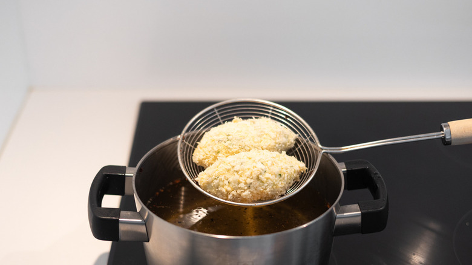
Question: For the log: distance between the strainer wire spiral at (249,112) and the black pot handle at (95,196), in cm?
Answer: Roughly 19.8 cm in a straight line.

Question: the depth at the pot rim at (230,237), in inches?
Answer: About 24.2 in from the camera.

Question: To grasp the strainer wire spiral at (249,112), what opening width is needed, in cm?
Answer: Best guess: 11.5 cm.

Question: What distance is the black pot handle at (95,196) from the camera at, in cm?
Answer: The camera is 67.7 cm from the black pot handle at (95,196).

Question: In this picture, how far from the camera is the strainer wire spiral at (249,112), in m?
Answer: Around 0.791 m.

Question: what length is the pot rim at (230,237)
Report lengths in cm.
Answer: Best guess, 17.8 cm.

